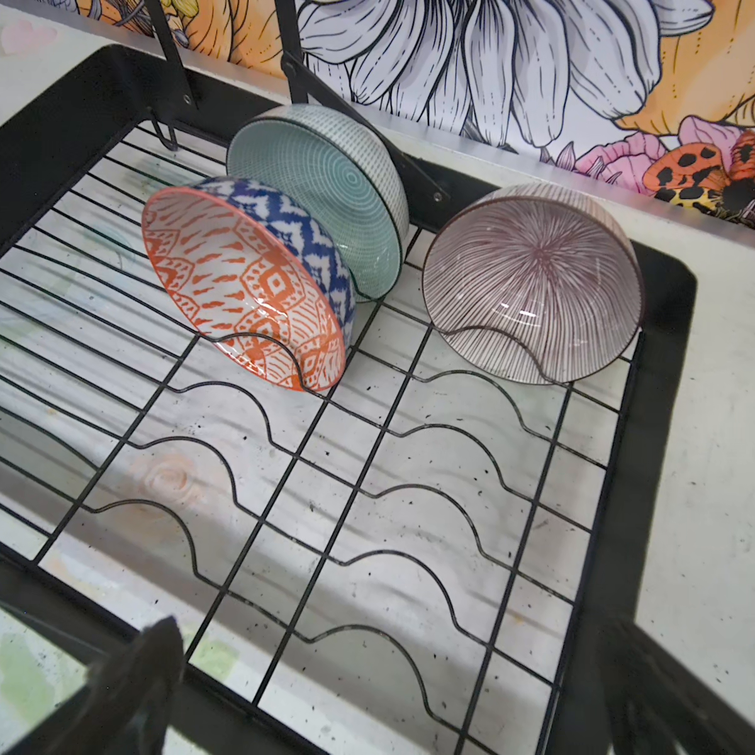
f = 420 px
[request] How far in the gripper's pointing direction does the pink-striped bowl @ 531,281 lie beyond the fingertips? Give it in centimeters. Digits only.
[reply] 20.4
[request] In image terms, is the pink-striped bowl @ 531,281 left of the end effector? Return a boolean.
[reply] False
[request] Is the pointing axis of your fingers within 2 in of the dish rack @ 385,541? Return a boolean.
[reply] False
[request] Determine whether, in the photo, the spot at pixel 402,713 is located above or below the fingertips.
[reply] Below
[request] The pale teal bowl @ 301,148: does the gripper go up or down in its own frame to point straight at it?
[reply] up
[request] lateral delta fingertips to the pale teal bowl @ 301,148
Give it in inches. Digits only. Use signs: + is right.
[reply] -1.7
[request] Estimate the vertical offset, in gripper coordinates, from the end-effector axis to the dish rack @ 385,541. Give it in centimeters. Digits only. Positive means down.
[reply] 8.3
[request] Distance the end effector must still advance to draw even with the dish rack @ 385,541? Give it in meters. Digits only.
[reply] 0.115
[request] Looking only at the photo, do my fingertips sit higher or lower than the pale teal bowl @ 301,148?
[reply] Lower
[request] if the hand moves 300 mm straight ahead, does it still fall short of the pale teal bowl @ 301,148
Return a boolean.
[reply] False
